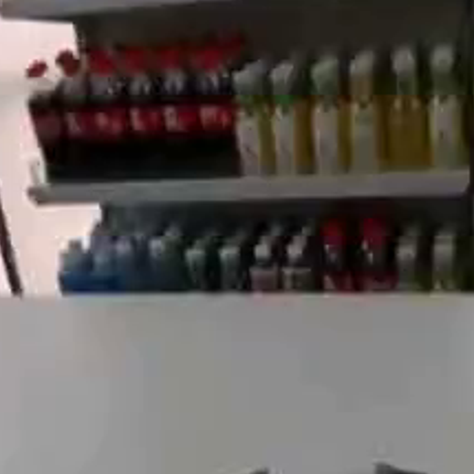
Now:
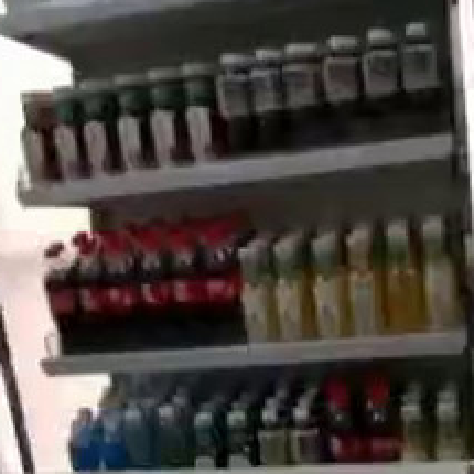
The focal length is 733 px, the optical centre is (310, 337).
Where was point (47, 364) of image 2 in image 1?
[33, 193]
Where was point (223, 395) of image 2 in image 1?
[216, 231]
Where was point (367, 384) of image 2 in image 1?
[363, 224]
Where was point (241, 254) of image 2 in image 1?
[236, 80]
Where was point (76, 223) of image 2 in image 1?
[59, 39]
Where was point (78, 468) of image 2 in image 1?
[67, 294]
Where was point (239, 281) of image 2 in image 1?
[233, 109]
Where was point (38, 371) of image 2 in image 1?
[24, 199]
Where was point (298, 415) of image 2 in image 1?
[291, 253]
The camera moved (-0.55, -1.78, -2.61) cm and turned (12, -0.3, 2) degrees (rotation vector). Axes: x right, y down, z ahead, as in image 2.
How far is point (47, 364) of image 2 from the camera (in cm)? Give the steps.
In image 1: (33, 193)
Lens distortion: small
Without the rotation = (33, 193) rotated by (-12, 0.3, -2) degrees = (40, 358)
Shift in x = 40 − 47 = -7 px, too small to triangulate
Depth by eye ≈ 153.8 cm
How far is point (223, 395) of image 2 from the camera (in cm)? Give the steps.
In image 1: (216, 231)
Lens distortion: small
Without the rotation = (216, 231) rotated by (-12, 0.3, -2) degrees = (220, 389)
Shift in y = 389 − 395 = -6 px, too small to triangulate
Depth by eye ≈ 160.8 cm
